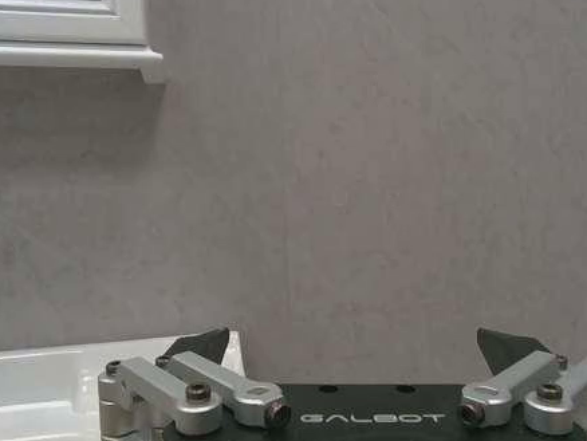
### Quick sanity check: point (x=98, y=248) more than 10 inches out from the camera?
(a) Yes
(b) No
(a) Yes

### How far is point (x=349, y=330) from where the picture was taken?
(a) 18 inches
(b) 33 inches
(b) 33 inches

### What's the camera's distance to point (x=461, y=184)?
(a) 34 inches
(b) 18 inches
(a) 34 inches

### How far back from the lens is point (x=572, y=31)?
(a) 35 inches
(b) 19 inches
(a) 35 inches

### Distance from point (x=461, y=184) to point (x=513, y=174)?
(a) 6 inches
(b) 3 inches
(c) 4 inches
(d) 10 inches
(c) 4 inches

### Find the distance between point (x=555, y=262) and the camera.
(a) 35 inches
(b) 348 inches
(c) 76 inches
(d) 162 inches
(a) 35 inches

